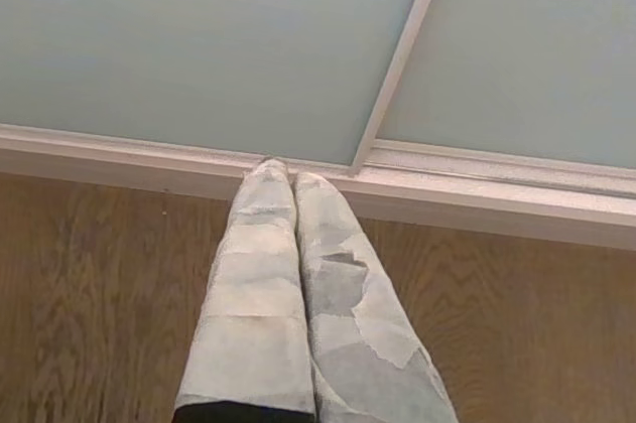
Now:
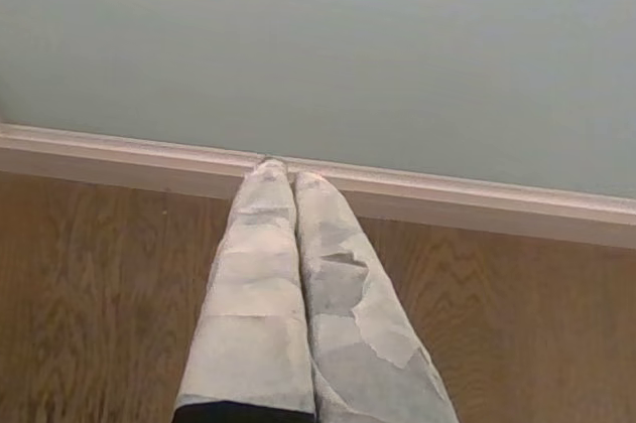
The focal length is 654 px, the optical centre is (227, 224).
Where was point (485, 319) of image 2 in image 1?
[483, 320]
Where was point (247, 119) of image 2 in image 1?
[246, 120]
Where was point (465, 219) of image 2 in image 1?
[463, 219]
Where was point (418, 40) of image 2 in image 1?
[417, 42]
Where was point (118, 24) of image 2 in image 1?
[118, 25]
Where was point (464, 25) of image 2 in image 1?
[462, 27]
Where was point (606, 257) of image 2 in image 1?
[604, 258]
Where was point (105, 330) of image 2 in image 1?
[104, 331]
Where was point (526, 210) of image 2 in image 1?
[524, 211]
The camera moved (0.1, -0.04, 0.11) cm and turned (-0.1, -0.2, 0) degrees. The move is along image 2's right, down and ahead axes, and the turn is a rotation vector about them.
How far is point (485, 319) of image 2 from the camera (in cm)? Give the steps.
Same point in image 1: (483, 320)
Lens distortion: small
Without the rotation = (483, 320) rotated by (0.1, 0.2, 0) degrees = (486, 319)
Shift in x = 486 - 485 = 1 px, too small to triangulate
Estimated depth: about 73.0 cm
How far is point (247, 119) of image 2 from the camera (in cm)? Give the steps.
Same point in image 1: (246, 120)
Lens distortion: small
Without the rotation = (246, 120) rotated by (0.1, 0.2, 0) degrees = (248, 119)
Shift in x = 248 - 247 = 1 px, too small to triangulate
Estimated depth: about 66.4 cm
